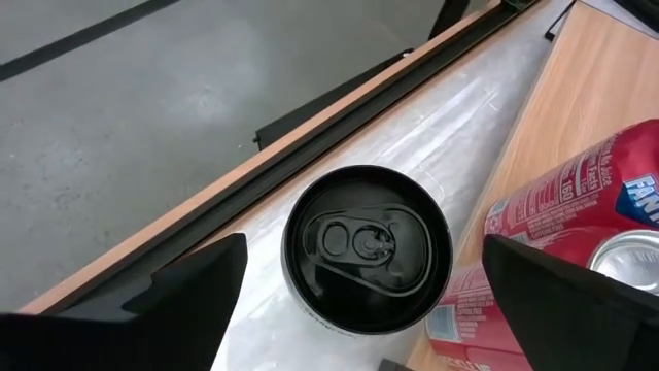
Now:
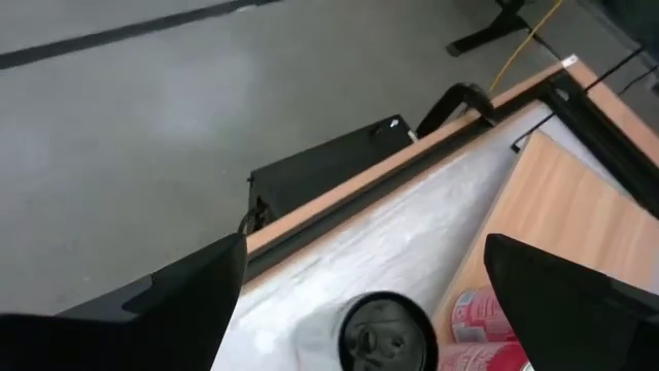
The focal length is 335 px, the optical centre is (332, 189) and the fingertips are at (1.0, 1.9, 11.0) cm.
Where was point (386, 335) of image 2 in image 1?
[361, 228]
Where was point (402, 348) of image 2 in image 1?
[392, 243]
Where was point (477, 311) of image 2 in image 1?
[515, 215]
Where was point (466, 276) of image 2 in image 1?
[498, 185]
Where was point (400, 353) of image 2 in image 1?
[390, 250]
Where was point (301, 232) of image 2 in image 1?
[293, 154]
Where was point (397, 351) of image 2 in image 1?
[384, 247]
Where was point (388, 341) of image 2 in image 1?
[366, 236]
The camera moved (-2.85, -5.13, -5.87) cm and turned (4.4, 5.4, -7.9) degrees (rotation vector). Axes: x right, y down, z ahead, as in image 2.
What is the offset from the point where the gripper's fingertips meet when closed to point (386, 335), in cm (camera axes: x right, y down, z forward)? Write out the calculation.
In image 1: (361, 228)
Lens distortion: small
Corrected for the turn = (361, 228) rotated by (-4.4, -5.4, 7.9) degrees = (322, 256)
Parallax in y = 256 - 335 = -79 px
Pixels from centre = 256 - 189 = 67 px
Depth = (focal length * move down - pixels from centre * move ahead) / parallax = (335 * (-5.13) - 67 * (-5.87)) / (-79) = (-1718.55 - (-393.29)) / (-79) = -1325.26 / (-79) = 16.8 cm
Right of the camera = (x - centre x) * depth / focal length = (386 - 332) * 16.8 / 335 = 2.7 cm
Down from the camera = (y - centre y) * depth / focal length = (335 - 189) * 16.8 / 335 = 7.3 cm
From the fingertips = (right, down, depth) - fingertips = (2.7, 7.3, 16.8) - (1.0, 1.9, 11.0) = (1.7, 5.4, 5.8) cm
If I closed now, would that point be between the fingertips? no
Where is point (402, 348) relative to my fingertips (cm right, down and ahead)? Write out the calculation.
In image 1: (392, 243)
Lens distortion: small
Corrected for the turn = (392, 243) rotated by (-4.4, -5.4, 7.9) degrees = (351, 275)
Parallax in y = 275 - 348 = -73 px
Pixels from centre = 275 - 189 = 86 px
Depth = (focal length * move down - pixels from centre * move ahead) / parallax = (335 * (-5.13) - 86 * (-5.87)) / (-73) = (-1718.55 - (-504.82)) / (-73) = -1213.73 / (-73) = 16.6 cm
Right of the camera = (x - centre x) * depth / focal length = (402 - 332) * 16.6 / 335 = 3.5 cm
Down from the camera = (y - centre y) * depth / focal length = (348 - 189) * 16.6 / 335 = 7.9 cm
From the fingertips = (right, down, depth) - fingertips = (3.5, 7.9, 16.6) - (1.0, 1.9, 11.0) = (2.5, 6.0, 5.6) cm
If I closed now, would that point be between the fingertips? no
